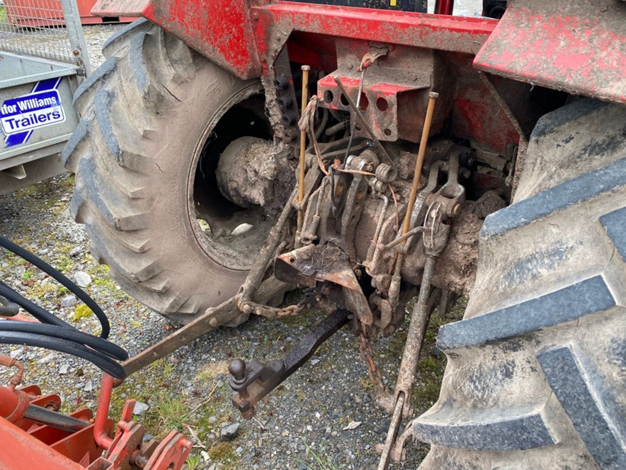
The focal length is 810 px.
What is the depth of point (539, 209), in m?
2.471
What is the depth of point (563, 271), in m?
2.392
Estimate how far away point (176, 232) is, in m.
3.862
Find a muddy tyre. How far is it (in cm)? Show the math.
Position in the image: (163, 170)
Endpoints: (143, 20), (183, 321)
Apparent span = √((183 − 143)² + (321 − 20)²) = 304 px
Physical span ≈ 140.0 cm
Distance = focal length × physical span ÷ apparent span = 810 × 140.0 ÷ 304 = 373.0 cm
